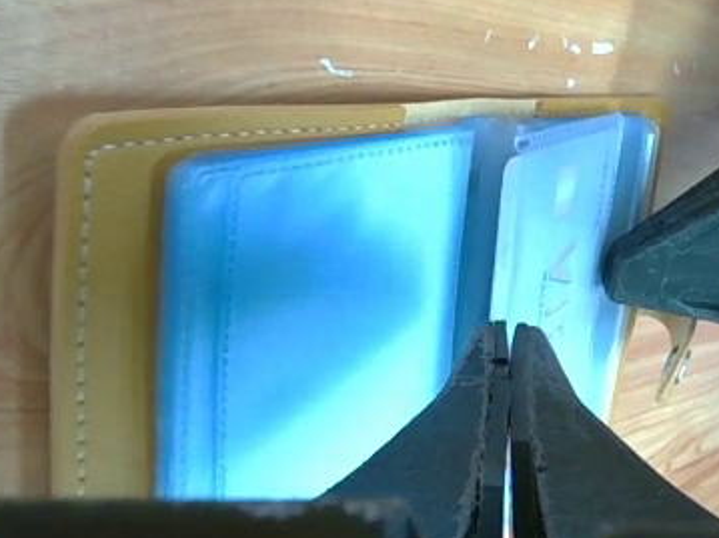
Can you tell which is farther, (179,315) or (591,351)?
(591,351)

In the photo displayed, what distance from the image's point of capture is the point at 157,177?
0.408 ft

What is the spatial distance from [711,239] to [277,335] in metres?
0.105

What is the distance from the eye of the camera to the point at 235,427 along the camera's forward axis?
14.2 cm

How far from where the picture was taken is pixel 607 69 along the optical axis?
7.74 inches

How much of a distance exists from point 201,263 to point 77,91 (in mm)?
28

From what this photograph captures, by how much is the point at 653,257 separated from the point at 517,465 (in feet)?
0.388

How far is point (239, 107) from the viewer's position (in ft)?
0.440

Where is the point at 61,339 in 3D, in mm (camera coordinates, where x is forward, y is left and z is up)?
(127, 40, -9)

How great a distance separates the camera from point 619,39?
197 mm

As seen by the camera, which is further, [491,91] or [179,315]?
[491,91]

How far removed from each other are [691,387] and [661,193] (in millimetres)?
93

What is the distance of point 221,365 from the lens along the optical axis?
13.7cm

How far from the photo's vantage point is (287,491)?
0.511ft

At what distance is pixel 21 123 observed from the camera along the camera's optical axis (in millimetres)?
115

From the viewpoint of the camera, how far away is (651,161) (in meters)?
0.213

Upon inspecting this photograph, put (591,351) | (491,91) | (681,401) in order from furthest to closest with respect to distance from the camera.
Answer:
1. (681,401)
2. (591,351)
3. (491,91)

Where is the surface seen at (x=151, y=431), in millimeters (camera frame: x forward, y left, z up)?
(136, 30, -24)

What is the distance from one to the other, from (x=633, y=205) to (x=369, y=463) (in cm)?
14.2

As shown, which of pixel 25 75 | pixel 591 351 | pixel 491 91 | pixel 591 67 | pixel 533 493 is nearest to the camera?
pixel 533 493

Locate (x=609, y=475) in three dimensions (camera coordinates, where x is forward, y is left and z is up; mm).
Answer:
(82, -24, -20)

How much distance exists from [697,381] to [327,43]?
0.699ft

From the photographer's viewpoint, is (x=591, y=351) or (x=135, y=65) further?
(x=591, y=351)
